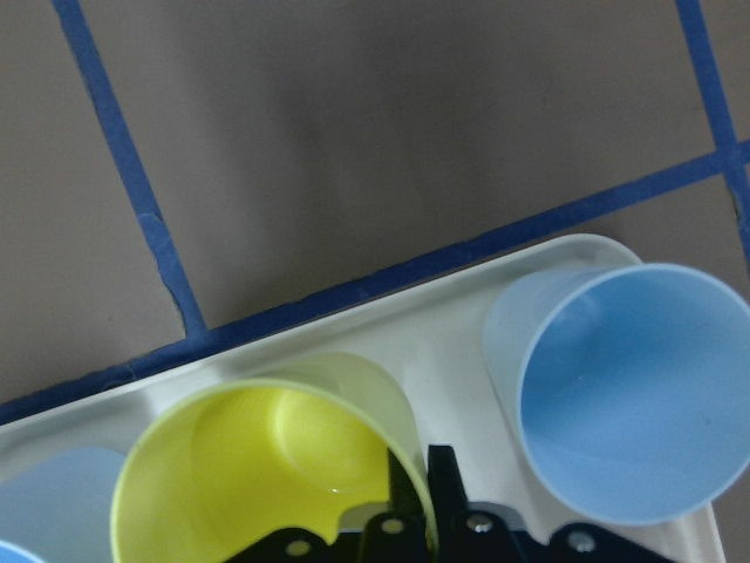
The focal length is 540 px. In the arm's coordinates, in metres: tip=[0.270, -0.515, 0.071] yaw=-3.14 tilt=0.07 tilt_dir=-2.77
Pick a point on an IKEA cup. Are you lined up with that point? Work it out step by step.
IKEA cup: pixel (55, 504)
Where the gripper would land: (406, 434)
Offset right in the picture ≈ -0.114 m
Offset up in the picture ≈ -0.011 m
Picture right, in the arm's axes = (cos(yaw), sin(yaw)) = (cos(-3.14), sin(-3.14)) = (-1.000, -0.002)
Picture up, in the arm's axes = (-sin(yaw), cos(yaw)) = (0.002, -1.000)
Move = offset right × picture right + offset up × picture up = -0.114 × (-1.000, -0.002) + (-0.011) × (0.002, -1.000) = (0.114, 0.011) m
Goal = tip + move = (0.270, -0.515) + (0.114, 0.011) = (0.384, -0.504) m
Length of the move = √(0.114² + 0.011²) = 0.115 m
Lined up (within 0.02 m)? 0.115 ≥ 0.02, so no
